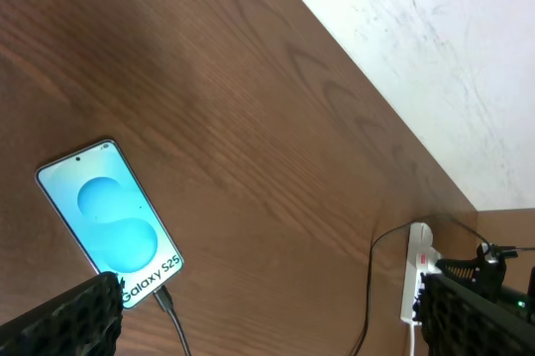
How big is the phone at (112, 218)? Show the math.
True size ≈ 14.2 cm
Edges: (71, 154), (157, 287)
Size in the image = √((157 − 71)² + (287 − 154)²) = 158 px
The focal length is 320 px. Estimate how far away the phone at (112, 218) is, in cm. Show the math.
Depth = focal length × true size ÷ size in the image = 320 × 14.2 ÷ 158 = 28.8 cm
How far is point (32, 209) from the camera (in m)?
0.254
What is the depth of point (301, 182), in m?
0.475
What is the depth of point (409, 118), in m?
0.723
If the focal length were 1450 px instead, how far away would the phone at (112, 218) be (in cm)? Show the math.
Depth = focal length × true size ÷ size in the image = 1450 × 14.2 ÷ 158 = 130.3 cm
